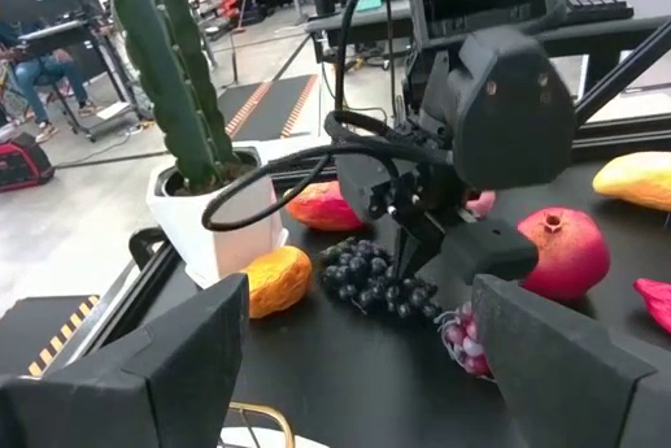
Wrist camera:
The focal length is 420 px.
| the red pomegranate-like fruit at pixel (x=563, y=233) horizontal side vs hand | Right |
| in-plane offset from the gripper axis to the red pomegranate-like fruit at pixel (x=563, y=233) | Right 187 millimeters / down 74 millimeters |
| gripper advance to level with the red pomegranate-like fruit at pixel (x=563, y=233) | 225 millimeters |
